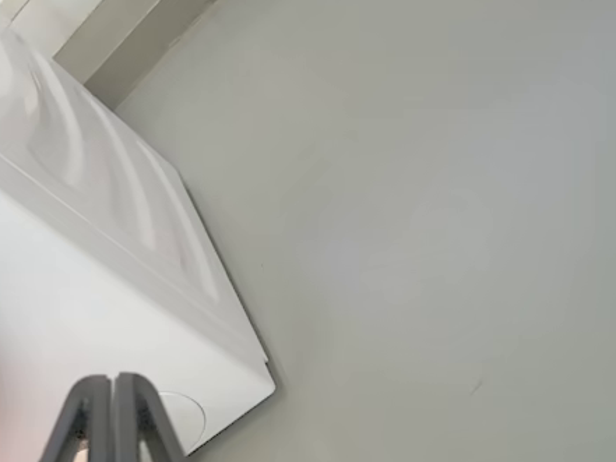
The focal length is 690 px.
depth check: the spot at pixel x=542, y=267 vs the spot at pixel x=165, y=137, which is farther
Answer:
The spot at pixel x=165, y=137 is more distant.
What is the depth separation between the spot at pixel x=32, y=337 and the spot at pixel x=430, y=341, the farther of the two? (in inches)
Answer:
By about 3.4 inches.
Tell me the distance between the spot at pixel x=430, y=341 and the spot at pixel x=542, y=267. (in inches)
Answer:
I'd say 3.7 inches.
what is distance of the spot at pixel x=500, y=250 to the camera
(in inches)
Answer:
It's roughly 23.5 inches from the lens.
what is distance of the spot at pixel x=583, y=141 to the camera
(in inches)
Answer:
It's roughly 24.1 inches from the lens.
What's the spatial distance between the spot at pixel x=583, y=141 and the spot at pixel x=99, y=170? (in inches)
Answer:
Looks like 15.5 inches.
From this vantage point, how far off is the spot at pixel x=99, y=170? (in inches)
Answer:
25.1 inches, roughly.
